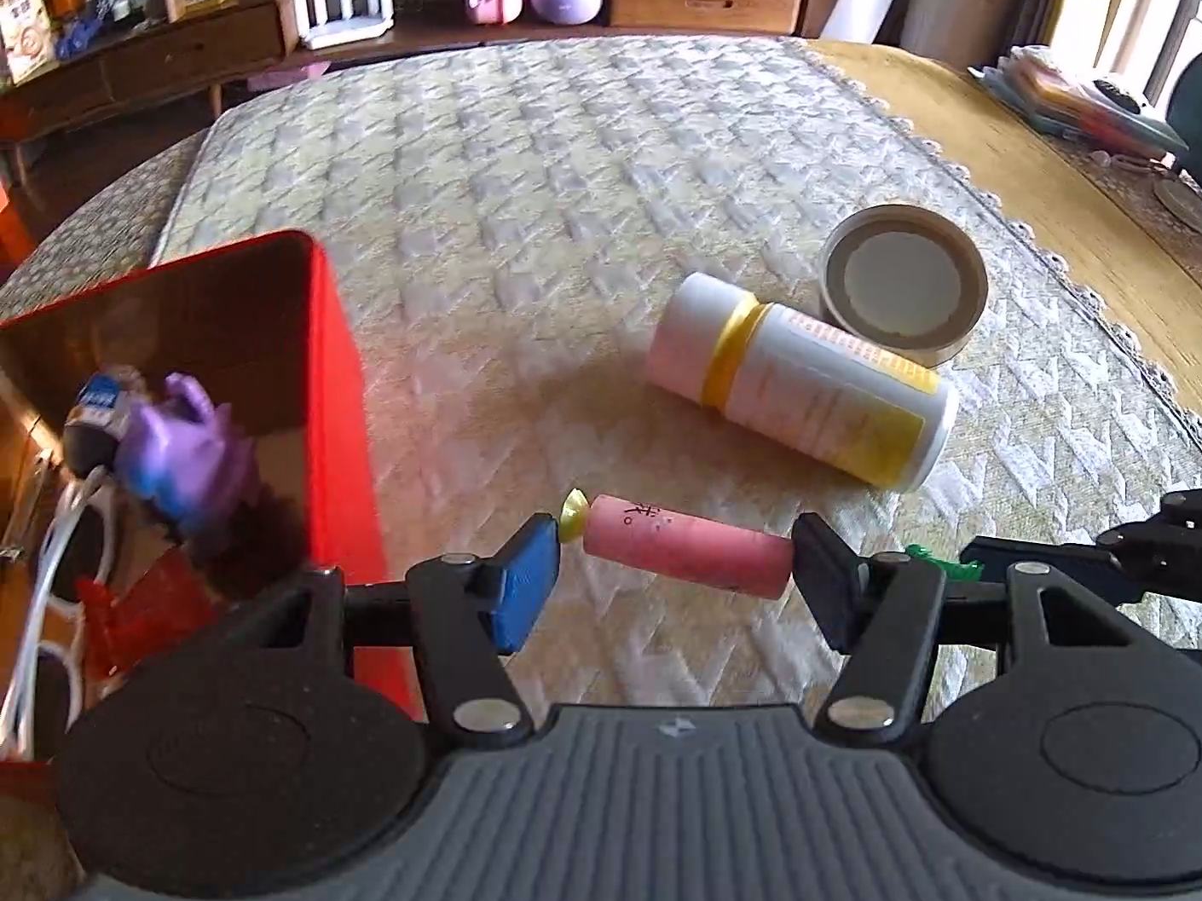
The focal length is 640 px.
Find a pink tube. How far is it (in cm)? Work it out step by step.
Location: (684, 546)
Edge pixels: (680, 579), (695, 517)
Span in the image = √((695 − 680)² + (579 − 517)²) = 64 px
Actual span ≈ 1.5 cm
Distance from the camera = focal length × actual span ÷ span in the image = 640 × 1.5 ÷ 64 = 15.0 cm
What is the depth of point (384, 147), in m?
0.355
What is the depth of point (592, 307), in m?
0.275
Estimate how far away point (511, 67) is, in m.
0.445
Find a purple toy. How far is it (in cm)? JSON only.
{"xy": [182, 454], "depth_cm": 14.3}
